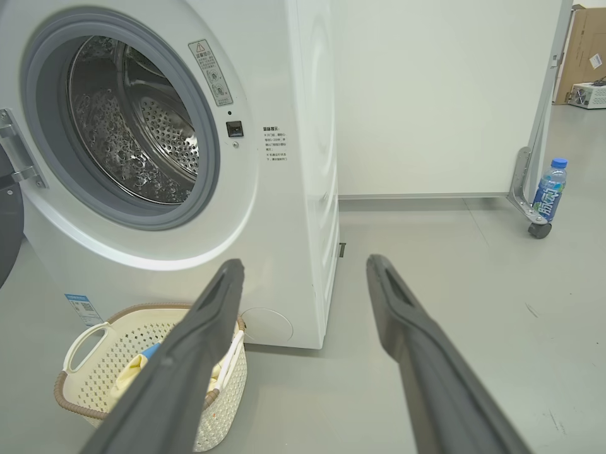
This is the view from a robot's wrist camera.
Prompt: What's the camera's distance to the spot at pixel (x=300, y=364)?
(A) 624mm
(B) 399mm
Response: A

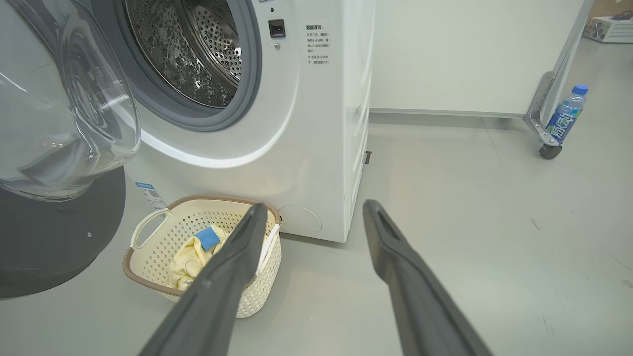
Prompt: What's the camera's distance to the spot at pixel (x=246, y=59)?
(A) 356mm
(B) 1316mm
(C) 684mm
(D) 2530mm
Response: A

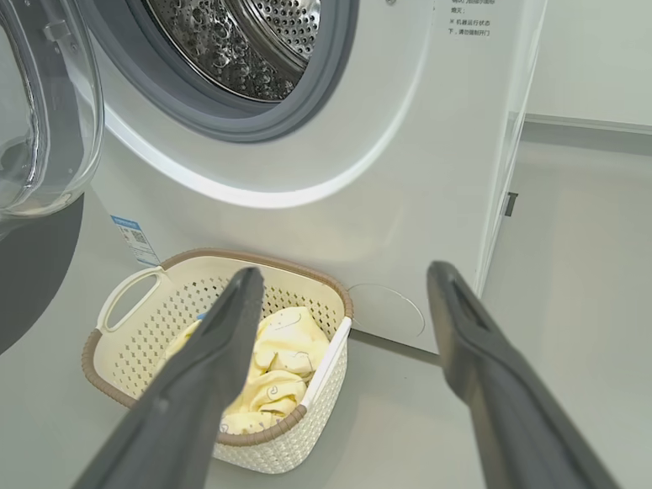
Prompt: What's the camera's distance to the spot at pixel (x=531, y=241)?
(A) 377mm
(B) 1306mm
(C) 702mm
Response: C

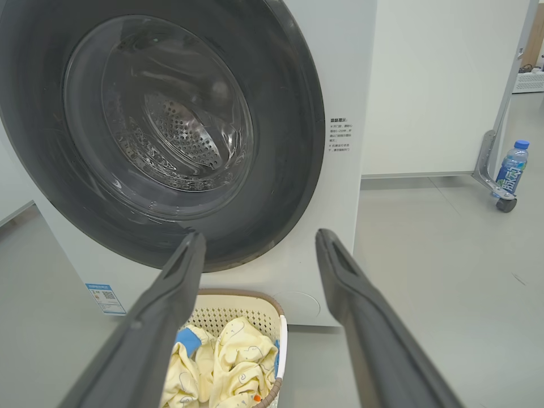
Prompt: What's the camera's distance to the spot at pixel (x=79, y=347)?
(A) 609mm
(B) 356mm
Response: A

